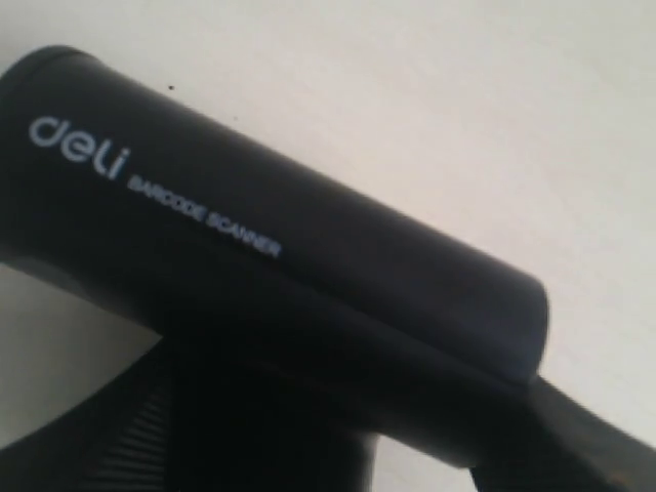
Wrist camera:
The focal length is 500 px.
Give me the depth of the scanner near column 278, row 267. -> about 8.5 centimetres
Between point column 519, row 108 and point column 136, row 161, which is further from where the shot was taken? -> point column 519, row 108
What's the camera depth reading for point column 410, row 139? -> about 16.6 centimetres
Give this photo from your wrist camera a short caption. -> Black Deli barcode scanner close up
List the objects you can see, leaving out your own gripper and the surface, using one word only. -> Scanner
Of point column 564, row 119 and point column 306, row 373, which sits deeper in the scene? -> point column 564, row 119
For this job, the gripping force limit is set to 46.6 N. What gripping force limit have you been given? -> My gripping force limit is 46.6 N.
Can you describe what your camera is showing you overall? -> A black, rounded device with pale lettering fills much of the view, lying at a slant over a plain, pale surface. Dark gripper parts, one with a ridged face, show along the bottom edge. The picture is slightly blurry.
